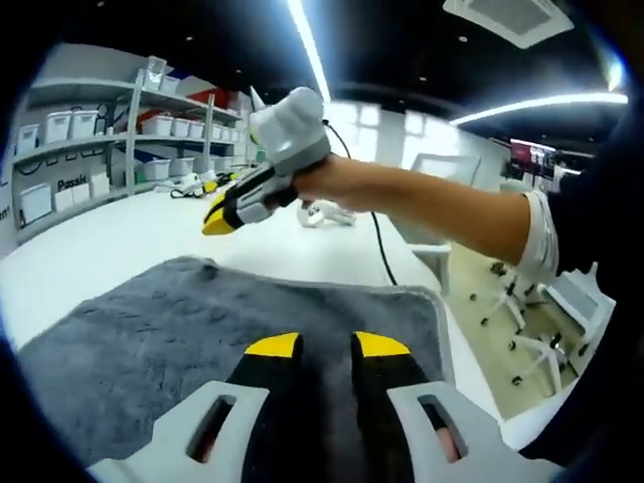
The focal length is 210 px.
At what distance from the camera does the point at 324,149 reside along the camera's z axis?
0.678ft

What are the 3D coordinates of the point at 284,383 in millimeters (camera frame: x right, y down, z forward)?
(-15, 53, 65)

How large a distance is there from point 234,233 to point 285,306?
9.35 inches

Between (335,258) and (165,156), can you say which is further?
(165,156)

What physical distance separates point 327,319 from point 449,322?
12.8 centimetres

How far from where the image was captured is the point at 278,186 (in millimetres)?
215

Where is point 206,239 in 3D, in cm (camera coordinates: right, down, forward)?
(-21.0, -0.1, 33.5)

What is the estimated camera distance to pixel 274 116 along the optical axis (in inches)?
6.78

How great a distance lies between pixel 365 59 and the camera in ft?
8.693

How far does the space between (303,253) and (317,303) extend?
0.442 ft

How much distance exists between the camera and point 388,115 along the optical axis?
487.9cm

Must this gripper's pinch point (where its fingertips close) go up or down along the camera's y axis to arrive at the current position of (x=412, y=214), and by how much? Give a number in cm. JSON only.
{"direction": "up", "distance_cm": 7.8}

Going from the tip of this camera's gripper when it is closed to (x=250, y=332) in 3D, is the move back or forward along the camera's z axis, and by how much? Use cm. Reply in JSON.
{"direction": "forward", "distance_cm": 3.1}

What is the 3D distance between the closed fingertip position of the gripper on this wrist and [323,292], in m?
0.092

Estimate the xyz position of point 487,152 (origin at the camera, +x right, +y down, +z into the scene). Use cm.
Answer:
(487.2, -265.0, 466.3)

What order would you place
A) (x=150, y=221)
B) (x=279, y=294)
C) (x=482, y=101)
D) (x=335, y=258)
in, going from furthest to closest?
(x=482, y=101), (x=150, y=221), (x=335, y=258), (x=279, y=294)

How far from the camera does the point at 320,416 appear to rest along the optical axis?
0.095 meters

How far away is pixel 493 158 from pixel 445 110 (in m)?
2.330

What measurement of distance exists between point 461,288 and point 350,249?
2.088 m

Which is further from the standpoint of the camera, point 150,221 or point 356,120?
point 356,120

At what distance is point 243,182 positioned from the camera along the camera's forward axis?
0.834 feet

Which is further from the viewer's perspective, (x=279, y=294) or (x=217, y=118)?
(x=217, y=118)

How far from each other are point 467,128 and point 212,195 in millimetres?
6648

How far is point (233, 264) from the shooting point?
26.7 centimetres

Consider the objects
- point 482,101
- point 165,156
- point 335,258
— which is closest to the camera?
point 335,258

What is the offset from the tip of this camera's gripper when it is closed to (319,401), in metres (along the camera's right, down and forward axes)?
(-0.001, 0.050, -0.019)

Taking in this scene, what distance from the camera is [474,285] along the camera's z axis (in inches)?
74.51
